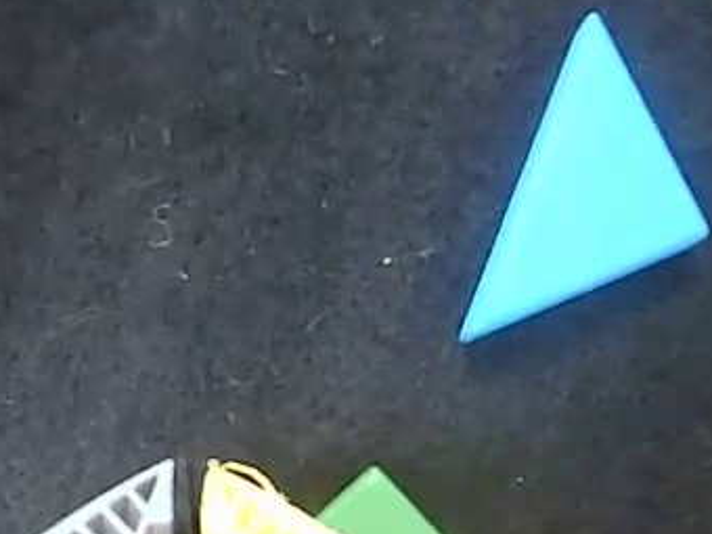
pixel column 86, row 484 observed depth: 5.1 inches.
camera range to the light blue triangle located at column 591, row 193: 5.1 inches.
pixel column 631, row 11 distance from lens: 5.6 inches.
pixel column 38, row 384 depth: 5.1 inches.
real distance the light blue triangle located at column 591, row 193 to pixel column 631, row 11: 1.2 inches.
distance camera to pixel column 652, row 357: 5.3 inches.
